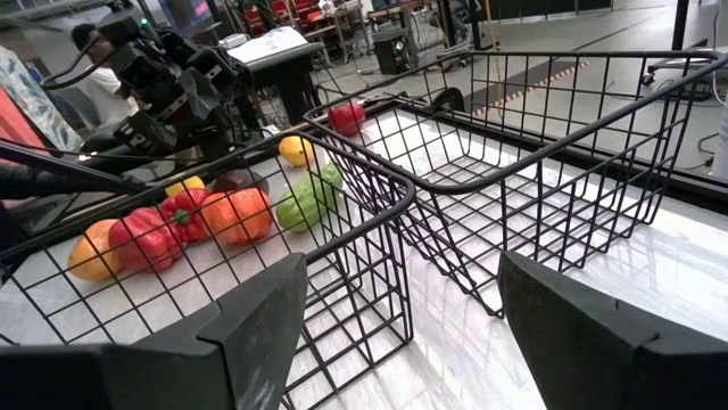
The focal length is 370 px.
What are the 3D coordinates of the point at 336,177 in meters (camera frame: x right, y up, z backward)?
(-0.045, 0.040, -0.493)

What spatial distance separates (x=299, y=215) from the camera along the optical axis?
442mm

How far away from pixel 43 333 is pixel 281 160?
0.429m

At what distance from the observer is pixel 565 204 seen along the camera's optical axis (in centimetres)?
35.6

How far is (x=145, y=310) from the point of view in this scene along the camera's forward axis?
15.53 inches

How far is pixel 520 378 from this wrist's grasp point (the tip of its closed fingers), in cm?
16.3

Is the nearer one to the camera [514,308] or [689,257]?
[514,308]

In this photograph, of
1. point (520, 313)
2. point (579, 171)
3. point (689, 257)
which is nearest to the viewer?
point (520, 313)

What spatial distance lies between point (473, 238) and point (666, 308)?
15.4 cm

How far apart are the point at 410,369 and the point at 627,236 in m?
0.210

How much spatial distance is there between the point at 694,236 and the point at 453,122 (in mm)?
387

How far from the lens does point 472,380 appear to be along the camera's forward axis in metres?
0.230

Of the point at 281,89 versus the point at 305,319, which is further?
the point at 281,89

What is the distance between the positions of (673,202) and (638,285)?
0.386ft

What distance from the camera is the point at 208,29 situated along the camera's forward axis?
3.351 ft

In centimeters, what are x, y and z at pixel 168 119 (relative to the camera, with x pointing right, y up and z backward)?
(-29.3, 12.8, -53.5)

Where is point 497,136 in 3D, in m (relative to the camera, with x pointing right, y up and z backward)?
(0.179, 0.099, -0.518)

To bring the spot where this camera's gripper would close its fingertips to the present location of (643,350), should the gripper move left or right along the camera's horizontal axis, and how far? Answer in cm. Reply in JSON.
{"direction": "right", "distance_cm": 3.2}

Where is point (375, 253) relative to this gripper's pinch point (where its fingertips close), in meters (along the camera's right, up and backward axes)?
(-0.004, -0.029, -0.267)

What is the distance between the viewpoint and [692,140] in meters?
2.067

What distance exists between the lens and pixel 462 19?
195.27 inches

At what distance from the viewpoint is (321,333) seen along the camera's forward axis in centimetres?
30.2

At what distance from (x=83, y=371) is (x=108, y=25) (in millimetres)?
591

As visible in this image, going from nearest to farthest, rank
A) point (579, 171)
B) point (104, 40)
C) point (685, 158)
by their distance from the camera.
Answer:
point (579, 171) < point (104, 40) < point (685, 158)

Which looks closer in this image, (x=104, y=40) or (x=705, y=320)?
(x=705, y=320)

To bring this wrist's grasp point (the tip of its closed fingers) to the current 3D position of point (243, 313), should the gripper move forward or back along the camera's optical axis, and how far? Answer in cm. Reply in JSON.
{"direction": "back", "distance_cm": 4.1}

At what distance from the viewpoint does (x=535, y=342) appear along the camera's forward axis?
8.6cm
